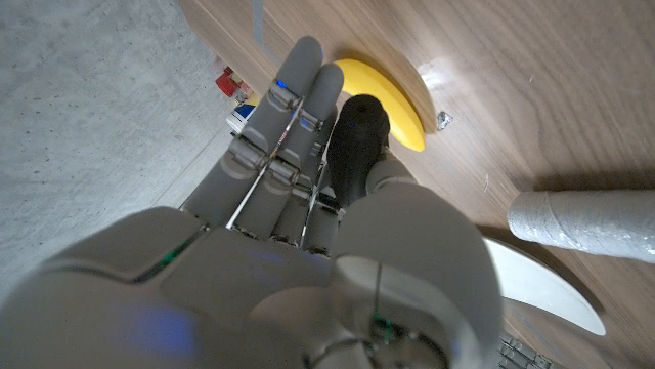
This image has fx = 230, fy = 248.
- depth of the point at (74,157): 23.3 inches.
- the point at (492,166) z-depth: 10.4 inches.
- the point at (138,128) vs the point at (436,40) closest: The point at (436,40).
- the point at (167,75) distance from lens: 26.7 inches.
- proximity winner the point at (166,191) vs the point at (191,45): The point at (191,45).
